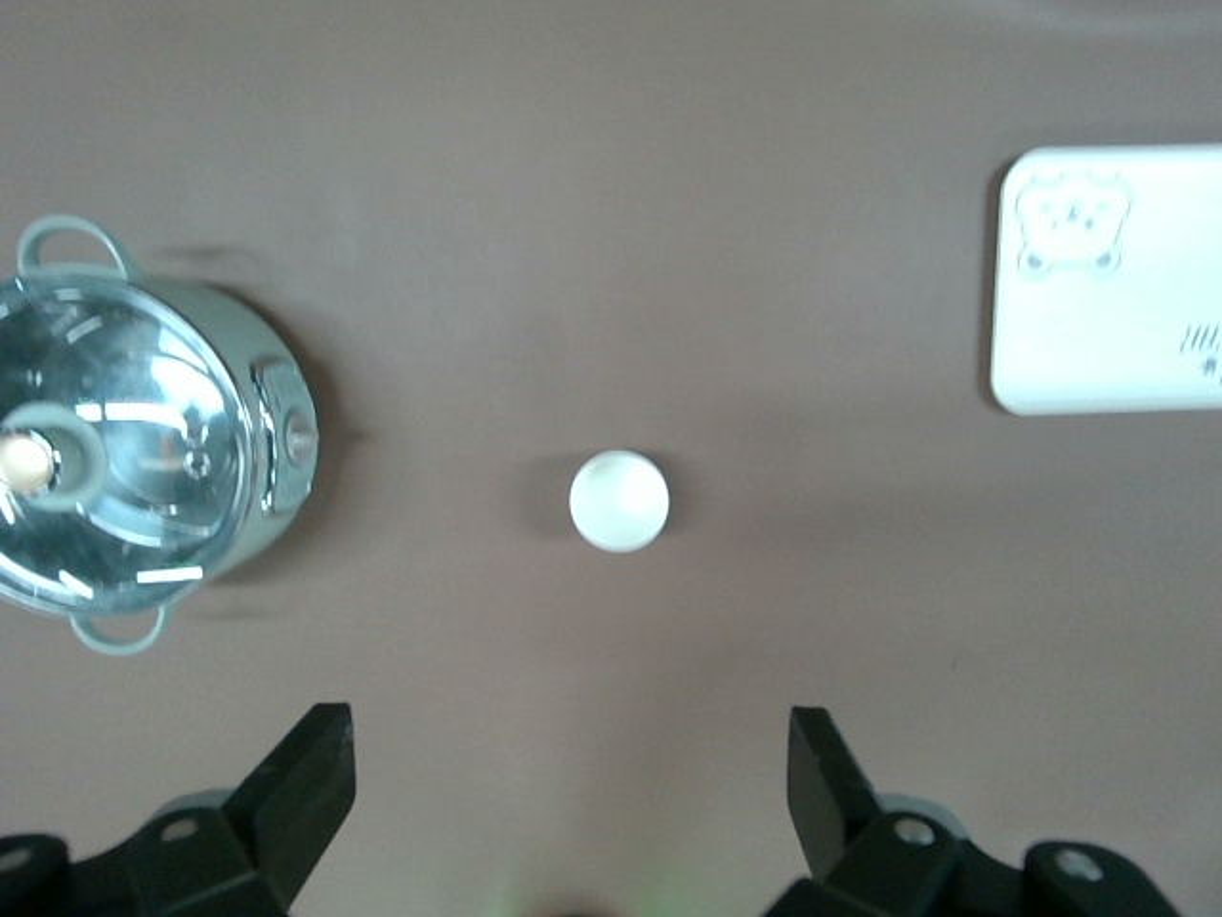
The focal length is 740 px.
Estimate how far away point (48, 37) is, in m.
0.585
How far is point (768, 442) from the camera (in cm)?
66.4
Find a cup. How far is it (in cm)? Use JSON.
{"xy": [619, 503], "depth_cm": 58.1}
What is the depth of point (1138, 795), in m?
0.742
